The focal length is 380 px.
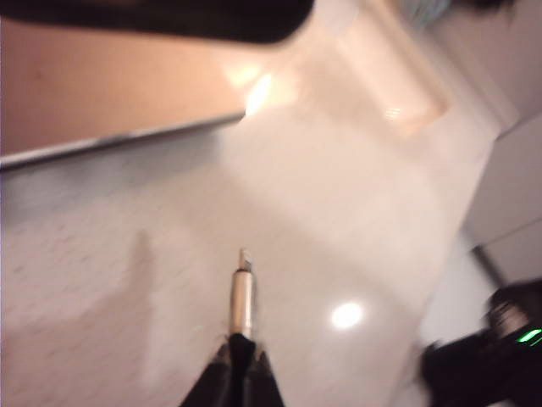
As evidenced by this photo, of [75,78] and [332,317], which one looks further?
[332,317]

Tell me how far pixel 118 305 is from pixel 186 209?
0.212ft

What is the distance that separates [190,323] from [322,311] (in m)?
0.09

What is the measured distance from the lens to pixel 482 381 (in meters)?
0.33

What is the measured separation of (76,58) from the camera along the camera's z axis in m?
0.18

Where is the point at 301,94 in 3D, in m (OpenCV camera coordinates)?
(0.022, -0.109, 0.380)

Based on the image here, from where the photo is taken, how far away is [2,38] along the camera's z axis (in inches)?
6.28

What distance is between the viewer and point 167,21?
0.09 meters

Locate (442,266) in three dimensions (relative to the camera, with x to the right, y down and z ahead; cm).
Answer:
(16.7, 6.3, 39.3)

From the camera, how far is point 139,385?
14.8cm

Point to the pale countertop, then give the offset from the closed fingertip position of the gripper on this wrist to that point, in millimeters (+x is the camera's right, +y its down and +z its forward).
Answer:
(355, 236), offset (71, -12, 214)

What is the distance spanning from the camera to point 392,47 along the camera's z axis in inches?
31.50

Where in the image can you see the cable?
[242, 296]

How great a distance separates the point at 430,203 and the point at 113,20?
0.44 metres

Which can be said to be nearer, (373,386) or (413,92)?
(373,386)

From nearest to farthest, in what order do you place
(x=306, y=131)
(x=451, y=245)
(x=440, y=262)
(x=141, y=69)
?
(x=141, y=69) < (x=306, y=131) < (x=440, y=262) < (x=451, y=245)

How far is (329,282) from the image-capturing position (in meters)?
0.26

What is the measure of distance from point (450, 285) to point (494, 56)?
1.16 meters

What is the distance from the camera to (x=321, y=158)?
0.34 meters
